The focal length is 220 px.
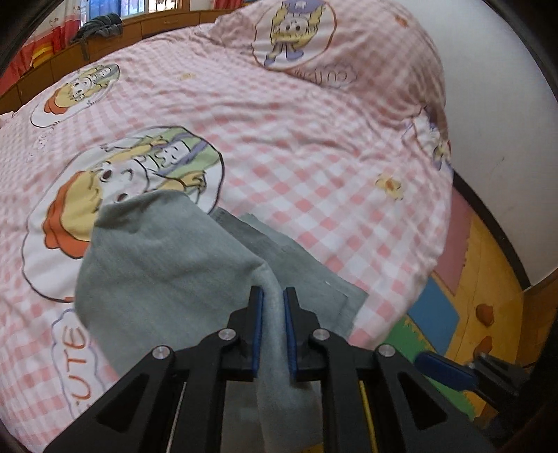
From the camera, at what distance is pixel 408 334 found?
0.623 m

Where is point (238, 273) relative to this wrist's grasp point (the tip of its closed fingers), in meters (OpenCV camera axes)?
(-0.023, -0.010, 0.019)

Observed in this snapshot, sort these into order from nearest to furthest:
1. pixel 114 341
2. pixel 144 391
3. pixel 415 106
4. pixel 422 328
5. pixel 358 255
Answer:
pixel 144 391 < pixel 114 341 < pixel 358 255 < pixel 415 106 < pixel 422 328

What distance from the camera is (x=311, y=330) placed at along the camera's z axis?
0.263 feet

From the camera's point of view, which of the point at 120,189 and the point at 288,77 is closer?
the point at 120,189

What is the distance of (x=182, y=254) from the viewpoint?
150 mm

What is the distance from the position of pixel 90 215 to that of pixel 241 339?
0.253 metres

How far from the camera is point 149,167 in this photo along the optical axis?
244 mm

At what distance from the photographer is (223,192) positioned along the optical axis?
235 millimetres

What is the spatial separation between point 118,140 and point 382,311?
43.9cm

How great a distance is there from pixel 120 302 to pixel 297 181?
0.768 ft

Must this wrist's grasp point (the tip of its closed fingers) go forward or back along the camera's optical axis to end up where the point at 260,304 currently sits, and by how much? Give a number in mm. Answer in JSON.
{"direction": "back", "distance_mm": 32}

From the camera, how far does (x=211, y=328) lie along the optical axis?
13.4 cm

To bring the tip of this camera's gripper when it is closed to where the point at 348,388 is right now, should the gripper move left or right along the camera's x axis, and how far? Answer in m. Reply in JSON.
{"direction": "right", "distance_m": 0.023}

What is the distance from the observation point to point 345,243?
221 mm

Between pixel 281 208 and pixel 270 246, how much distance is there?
0.222 ft

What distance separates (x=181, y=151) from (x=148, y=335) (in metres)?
0.243

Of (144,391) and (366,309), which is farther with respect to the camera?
(366,309)

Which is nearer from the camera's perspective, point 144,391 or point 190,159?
point 144,391

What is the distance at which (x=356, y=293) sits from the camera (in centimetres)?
16.2

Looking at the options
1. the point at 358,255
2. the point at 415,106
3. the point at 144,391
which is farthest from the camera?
the point at 415,106

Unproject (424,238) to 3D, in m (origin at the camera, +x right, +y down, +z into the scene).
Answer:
(0.233, 0.001, 0.265)

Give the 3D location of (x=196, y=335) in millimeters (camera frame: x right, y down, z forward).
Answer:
(-52, 68, 132)

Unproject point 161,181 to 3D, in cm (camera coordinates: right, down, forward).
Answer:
(-13.6, -6.9, 23.4)

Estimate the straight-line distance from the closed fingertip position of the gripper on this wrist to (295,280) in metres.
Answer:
0.046

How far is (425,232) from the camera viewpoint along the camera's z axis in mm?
270

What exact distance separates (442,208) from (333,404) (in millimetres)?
416
